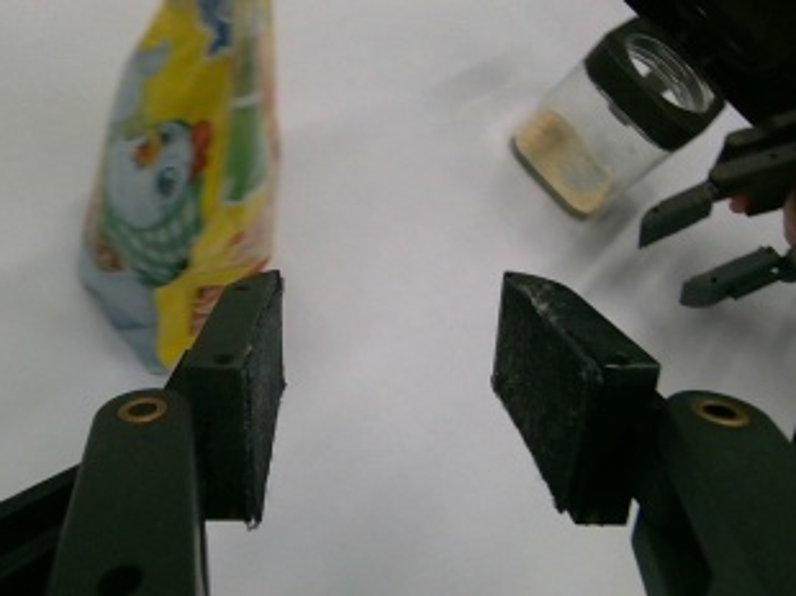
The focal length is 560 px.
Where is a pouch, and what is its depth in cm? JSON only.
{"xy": [183, 181], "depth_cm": 16.3}
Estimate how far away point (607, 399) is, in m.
0.073
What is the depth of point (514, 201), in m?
0.334
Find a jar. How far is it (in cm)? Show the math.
Position in the image: (617, 122)
Opposite edges: (568, 73), (654, 165)
Size in the image = sqrt((654 - 568)^2 + (165 - 73)^2) = 126 px
Actual size ≈ 6.9 cm
Depth = focal length * actual size / size in the image = 560 * 6.9 / 126 = 30.7 cm
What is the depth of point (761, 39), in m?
0.304
